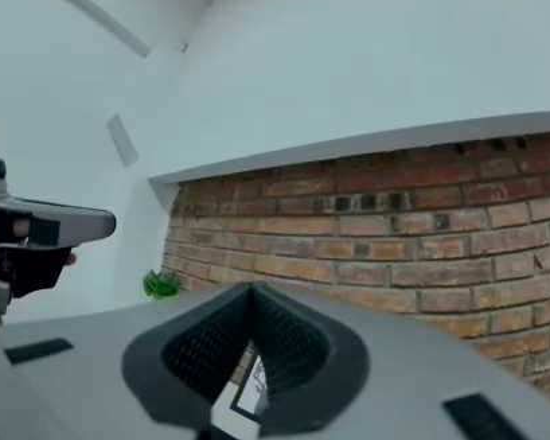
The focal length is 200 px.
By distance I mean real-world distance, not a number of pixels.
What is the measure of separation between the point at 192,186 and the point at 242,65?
0.545m

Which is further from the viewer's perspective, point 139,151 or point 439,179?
point 139,151

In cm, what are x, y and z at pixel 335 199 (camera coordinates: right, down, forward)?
(16.4, -5.2, 54.3)

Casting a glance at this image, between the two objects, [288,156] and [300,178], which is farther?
[300,178]

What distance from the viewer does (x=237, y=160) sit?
0.556 metres

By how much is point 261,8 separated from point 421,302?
1.303m

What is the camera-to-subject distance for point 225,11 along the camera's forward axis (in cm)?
86.2

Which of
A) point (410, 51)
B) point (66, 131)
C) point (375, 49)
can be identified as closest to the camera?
point (410, 51)

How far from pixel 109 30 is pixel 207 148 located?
3.173 ft

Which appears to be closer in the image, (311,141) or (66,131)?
(311,141)

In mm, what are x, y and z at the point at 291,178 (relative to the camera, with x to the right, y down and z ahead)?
(51, -127, 618)

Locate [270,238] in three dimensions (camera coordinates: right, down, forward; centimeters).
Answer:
(-1.1, 5.6, 61.0)

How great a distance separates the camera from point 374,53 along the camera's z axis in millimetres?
390

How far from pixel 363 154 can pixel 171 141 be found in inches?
27.61

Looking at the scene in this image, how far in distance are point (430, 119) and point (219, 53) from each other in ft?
2.970

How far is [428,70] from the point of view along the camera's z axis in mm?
327

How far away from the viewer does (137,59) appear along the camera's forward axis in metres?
0.739

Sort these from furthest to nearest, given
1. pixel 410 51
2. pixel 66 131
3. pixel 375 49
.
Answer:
pixel 66 131
pixel 375 49
pixel 410 51

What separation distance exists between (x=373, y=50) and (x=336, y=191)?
39.4cm

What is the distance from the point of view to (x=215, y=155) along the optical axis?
57.1 centimetres

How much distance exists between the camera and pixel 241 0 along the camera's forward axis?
811 mm

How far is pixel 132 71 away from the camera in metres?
0.728

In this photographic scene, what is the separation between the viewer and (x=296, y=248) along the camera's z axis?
56.8 cm
